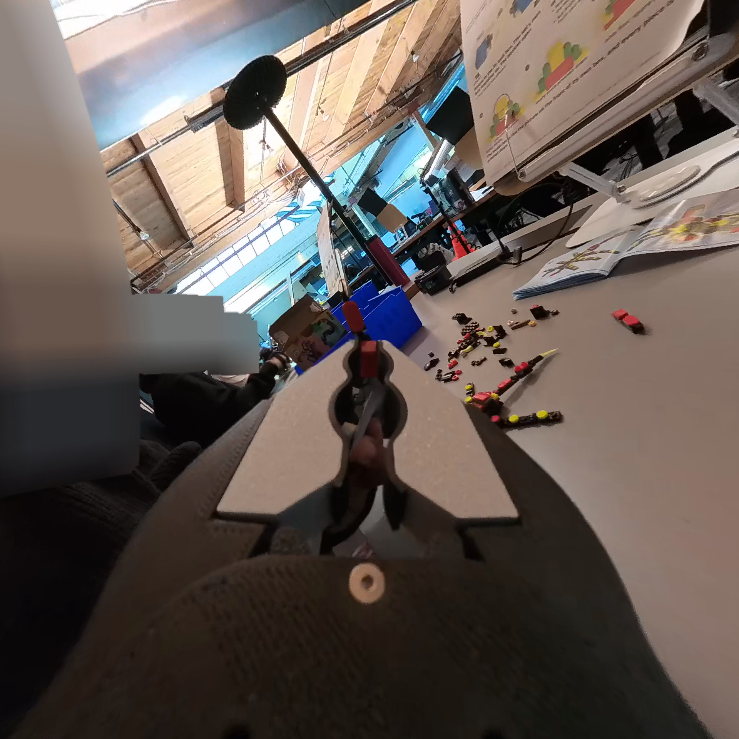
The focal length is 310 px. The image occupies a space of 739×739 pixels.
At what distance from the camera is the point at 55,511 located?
0.672 feet

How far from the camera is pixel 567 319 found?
34.8 centimetres

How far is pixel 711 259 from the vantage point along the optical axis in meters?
0.275

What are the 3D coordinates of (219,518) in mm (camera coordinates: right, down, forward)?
(-31, 30, 63)

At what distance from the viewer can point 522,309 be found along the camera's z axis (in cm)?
44.4

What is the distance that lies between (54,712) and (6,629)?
8.32 inches

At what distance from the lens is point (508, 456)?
0.254ft

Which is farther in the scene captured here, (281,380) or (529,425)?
(281,380)

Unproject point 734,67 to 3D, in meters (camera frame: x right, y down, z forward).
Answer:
(1.703, -1.405, 1.444)

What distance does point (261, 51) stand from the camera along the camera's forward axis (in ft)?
7.296

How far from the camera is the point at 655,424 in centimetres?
19.5

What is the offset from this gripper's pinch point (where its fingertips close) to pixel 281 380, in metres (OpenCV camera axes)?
(-0.292, 0.050, 0.880)

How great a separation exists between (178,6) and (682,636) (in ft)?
10.808

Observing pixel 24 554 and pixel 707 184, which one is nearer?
pixel 24 554

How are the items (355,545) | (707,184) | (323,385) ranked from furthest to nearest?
(707,184) → (355,545) → (323,385)

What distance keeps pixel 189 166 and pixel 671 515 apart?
5827 millimetres

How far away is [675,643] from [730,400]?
0.137 metres

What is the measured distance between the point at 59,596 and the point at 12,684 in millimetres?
38

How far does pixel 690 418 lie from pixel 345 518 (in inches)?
8.87

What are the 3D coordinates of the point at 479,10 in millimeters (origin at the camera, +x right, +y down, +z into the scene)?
(162, -528, 456)

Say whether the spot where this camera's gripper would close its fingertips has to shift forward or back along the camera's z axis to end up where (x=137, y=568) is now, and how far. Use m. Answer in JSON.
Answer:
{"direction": "back", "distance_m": 0.097}

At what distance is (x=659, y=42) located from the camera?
0.300m

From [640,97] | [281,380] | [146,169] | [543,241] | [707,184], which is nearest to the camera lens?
[640,97]

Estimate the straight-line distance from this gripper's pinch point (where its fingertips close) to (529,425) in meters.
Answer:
0.186

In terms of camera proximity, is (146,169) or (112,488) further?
(146,169)

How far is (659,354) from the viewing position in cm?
23.3

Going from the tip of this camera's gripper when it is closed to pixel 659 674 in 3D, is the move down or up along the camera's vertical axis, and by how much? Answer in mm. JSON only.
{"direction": "down", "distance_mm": 58}
